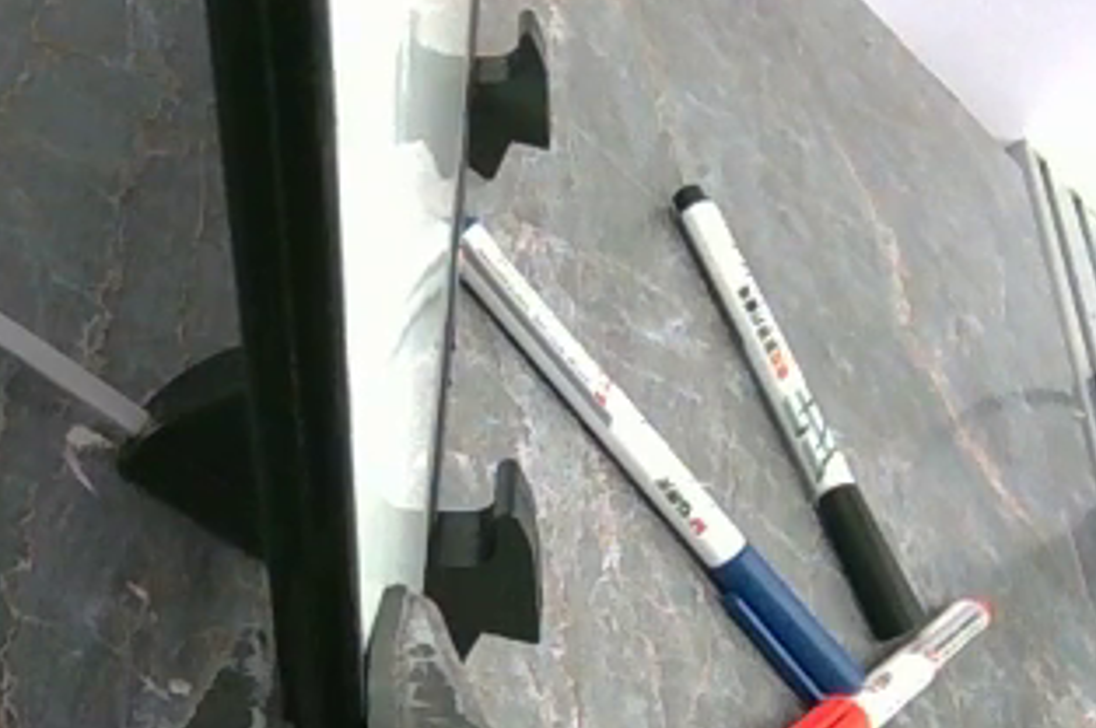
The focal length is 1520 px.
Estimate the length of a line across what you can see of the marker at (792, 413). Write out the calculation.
True span ≈ 13.6 cm
Endpoints: (680, 193), (905, 632)
Span in pixels = √((905 - 680)² + (632 - 193)²) = 493 px
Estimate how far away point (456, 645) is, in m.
0.255
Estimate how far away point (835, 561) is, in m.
0.383
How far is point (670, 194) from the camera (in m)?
0.442
